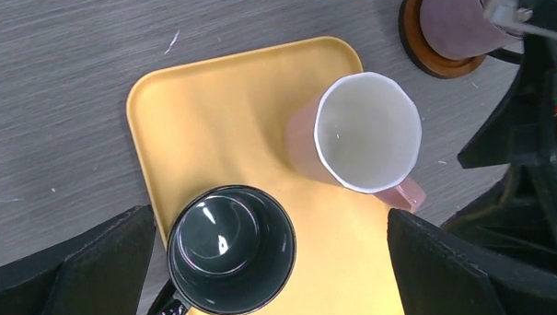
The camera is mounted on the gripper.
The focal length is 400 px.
**please estimate depth for pixel [102, 29]
Use centimetres. Answer in JSON.**
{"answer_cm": 34.0}

**please estimate depth for pixel [221, 192]
Use centimetres. Answer in JSON.**
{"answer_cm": 27.8}

**please estimate depth for pixel [76, 247]
Use centimetres. Answer in JSON.**
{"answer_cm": 10.0}

**please estimate depth for pixel [287, 103]
Use centimetres. Answer in JSON.**
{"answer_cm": 37.9}

**please estimate depth for pixel [450, 182]
Use centimetres. Answer in JSON.**
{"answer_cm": 42.6}

**please estimate depth for pixel [17, 34]
Use centimetres. Answer in JSON.**
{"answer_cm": 32.3}

